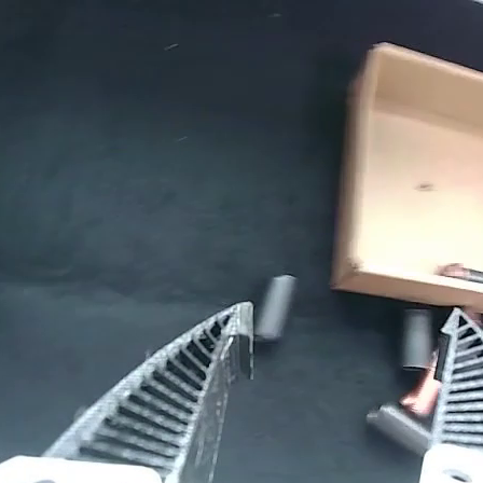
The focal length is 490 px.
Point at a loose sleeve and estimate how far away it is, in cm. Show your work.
Location: (275, 305)
Edge pixels: (263, 341), (282, 274)
Size in pixels = √((282 - 263)² + (341 - 274)²) = 70 px
Actual size ≈ 3.9 cm
Depth = focal length × actual size / size in pixels = 490 × 3.9 / 70 = 27.3 cm
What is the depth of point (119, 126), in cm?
29.3
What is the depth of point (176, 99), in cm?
31.1
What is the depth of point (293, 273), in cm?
28.9
